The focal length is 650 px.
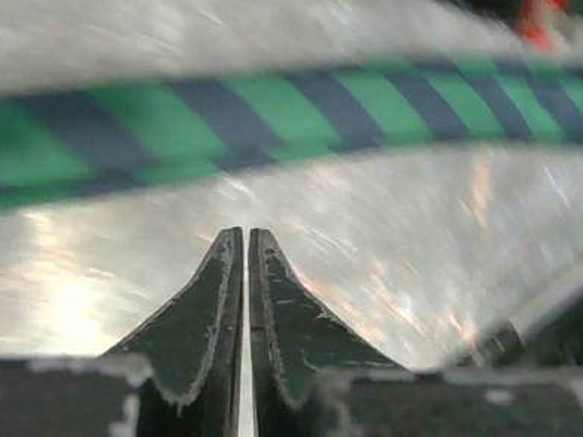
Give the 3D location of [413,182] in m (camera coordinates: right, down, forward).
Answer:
(0.062, -0.019, 0.333)

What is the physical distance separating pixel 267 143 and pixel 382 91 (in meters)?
0.072

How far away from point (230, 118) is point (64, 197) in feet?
0.250

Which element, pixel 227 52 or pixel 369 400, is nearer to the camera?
pixel 369 400

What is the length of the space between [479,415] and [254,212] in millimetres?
245

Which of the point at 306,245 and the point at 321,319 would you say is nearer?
the point at 321,319

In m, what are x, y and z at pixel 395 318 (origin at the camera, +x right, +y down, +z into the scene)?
(0.051, 0.048, 0.326)

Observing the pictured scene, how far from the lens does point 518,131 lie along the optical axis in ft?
1.221

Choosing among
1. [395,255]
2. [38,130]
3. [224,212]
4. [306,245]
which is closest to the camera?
[38,130]

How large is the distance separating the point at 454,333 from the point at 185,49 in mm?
205

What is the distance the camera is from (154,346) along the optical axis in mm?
83

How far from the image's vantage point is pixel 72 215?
0.758ft

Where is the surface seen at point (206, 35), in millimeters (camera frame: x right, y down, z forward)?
(-36, -77, 262)

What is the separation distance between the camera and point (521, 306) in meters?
0.385

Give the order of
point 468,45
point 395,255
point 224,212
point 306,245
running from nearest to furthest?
1. point 224,212
2. point 306,245
3. point 395,255
4. point 468,45

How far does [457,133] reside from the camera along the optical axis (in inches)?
13.54

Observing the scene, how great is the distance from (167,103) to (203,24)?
3.9 cm

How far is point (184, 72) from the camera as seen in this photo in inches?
10.08

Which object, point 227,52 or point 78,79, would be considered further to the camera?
point 227,52

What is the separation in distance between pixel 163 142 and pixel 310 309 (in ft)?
0.536

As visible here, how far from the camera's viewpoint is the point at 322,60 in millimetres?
298

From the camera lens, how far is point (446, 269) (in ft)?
1.141

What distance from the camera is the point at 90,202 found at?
0.770 feet
